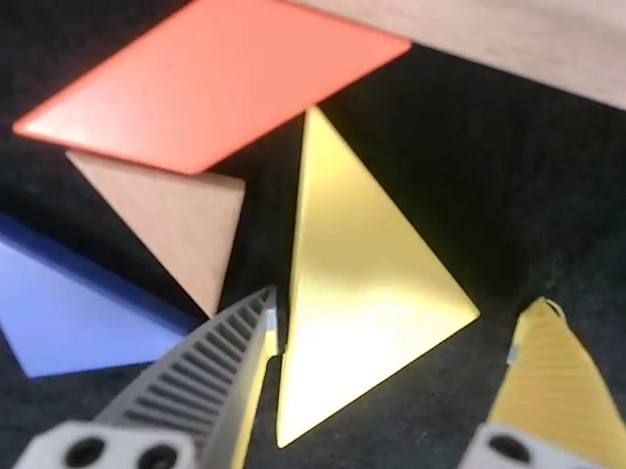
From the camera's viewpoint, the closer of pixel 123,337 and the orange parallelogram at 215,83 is the orange parallelogram at 215,83.
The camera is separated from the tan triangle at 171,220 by 0.10 metres.
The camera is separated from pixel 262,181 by 0.11 metres.
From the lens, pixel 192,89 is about 0.09 metres away.
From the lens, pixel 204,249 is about 0.11 metres away.
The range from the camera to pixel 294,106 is 0.09 metres.
